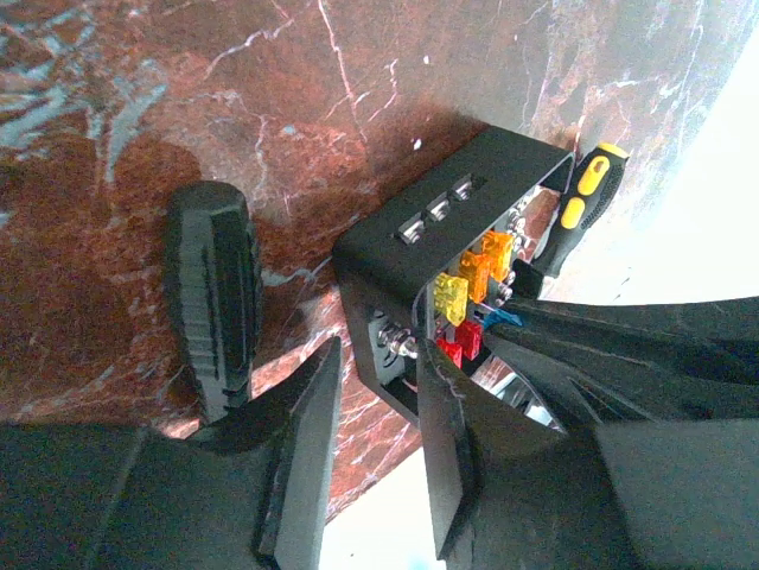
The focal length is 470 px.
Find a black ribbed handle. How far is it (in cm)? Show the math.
Location: (211, 297)
Edge pixels: (168, 306), (261, 294)
Span in the image = √((261 - 168)² + (306 - 294)²) = 94 px
Actual span ≈ 1.9 cm
Depth = focal length · actual span / span in the image = 470 · 1.9 / 94 = 9.5 cm
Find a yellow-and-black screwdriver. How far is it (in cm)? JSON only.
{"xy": [587, 190], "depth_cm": 25.9}
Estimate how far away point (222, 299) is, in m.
0.095
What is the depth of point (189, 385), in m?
0.122
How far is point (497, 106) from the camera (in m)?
0.171
